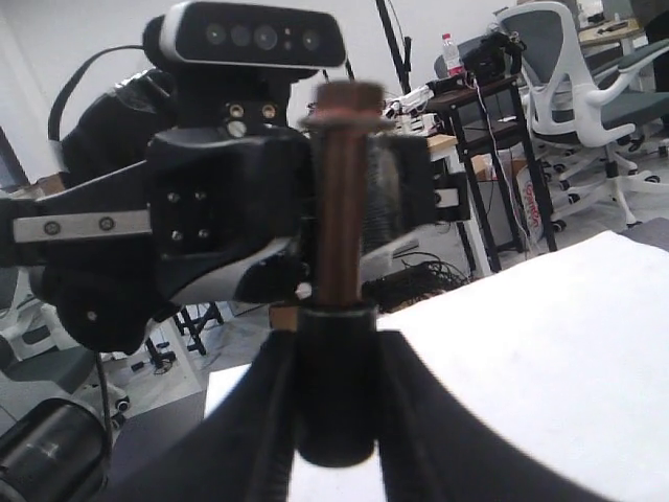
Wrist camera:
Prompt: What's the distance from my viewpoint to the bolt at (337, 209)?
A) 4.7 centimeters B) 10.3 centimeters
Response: B) 10.3 centimeters

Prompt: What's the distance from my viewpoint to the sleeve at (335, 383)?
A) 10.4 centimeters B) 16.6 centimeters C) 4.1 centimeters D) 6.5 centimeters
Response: A) 10.4 centimeters

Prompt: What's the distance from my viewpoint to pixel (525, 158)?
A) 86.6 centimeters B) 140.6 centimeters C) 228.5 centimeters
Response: C) 228.5 centimeters

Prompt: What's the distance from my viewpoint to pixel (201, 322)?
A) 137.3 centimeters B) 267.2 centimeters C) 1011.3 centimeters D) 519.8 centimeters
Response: B) 267.2 centimeters

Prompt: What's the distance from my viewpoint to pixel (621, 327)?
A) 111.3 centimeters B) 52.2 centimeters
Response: B) 52.2 centimeters

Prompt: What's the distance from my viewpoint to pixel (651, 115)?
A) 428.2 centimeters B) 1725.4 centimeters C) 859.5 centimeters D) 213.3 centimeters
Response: D) 213.3 centimeters

